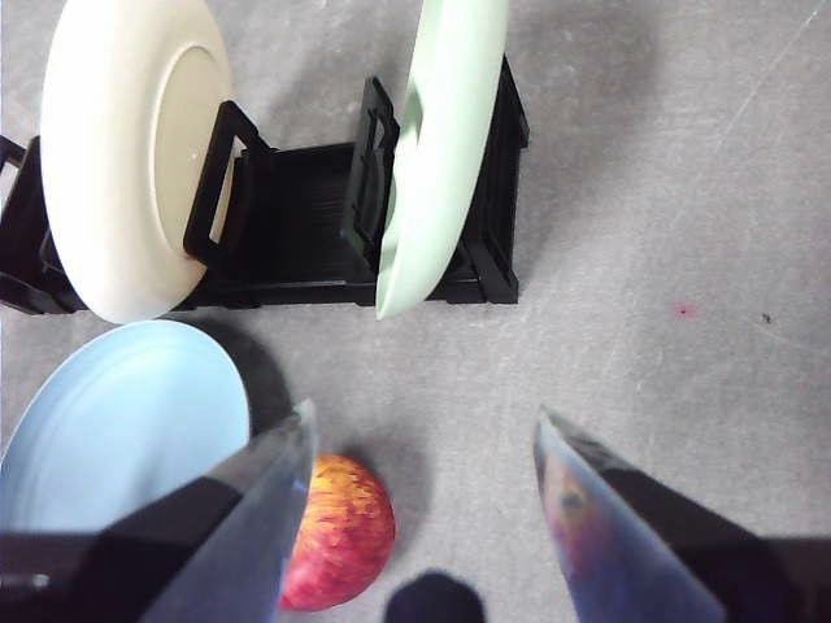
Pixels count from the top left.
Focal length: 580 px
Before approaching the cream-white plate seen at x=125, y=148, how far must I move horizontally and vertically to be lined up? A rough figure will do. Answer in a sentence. Aiming the tool tip at the cream-white plate seen at x=125, y=148 without moving forward requires 13 centimeters left and 5 centimeters up.
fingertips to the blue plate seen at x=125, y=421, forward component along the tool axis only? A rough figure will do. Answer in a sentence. The forward distance from the fingertips along the approach axis to the blue plate seen at x=125, y=421 is 23 centimeters.
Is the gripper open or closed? The gripper is open.
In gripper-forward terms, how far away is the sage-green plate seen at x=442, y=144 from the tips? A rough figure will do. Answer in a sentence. The approach-axis offset between the TCP and the sage-green plate seen at x=442, y=144 is 9 centimeters.
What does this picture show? A gripper is held over a grey surface with a black rack holding a cream dish and a pale green one, with a light blue dish and a red and yellow apple nearby.
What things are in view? A black rack, cream, green and blue dishes, an apple, and gripper fingers.
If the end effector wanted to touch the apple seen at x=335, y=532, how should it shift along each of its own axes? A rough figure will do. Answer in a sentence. To bring the fingertips to the apple seen at x=335, y=532, the gripper must move 4 centimeters left, 11 centimeters down and 9 centimeters forward.
